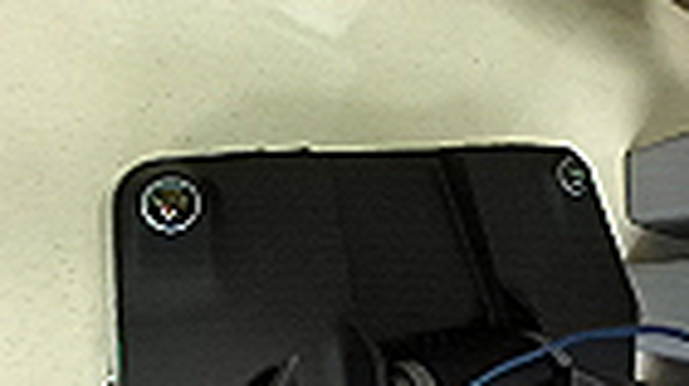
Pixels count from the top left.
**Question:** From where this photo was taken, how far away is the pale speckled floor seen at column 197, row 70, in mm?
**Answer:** 785 mm

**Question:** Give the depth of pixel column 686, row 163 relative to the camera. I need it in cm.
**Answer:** 92.2 cm

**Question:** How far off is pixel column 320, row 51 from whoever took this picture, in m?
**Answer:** 0.881 m

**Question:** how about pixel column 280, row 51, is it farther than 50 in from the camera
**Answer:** no

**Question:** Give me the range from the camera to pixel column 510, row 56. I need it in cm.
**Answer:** 103.7 cm

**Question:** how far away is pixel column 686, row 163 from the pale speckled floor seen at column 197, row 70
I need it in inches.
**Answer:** 39.7 in

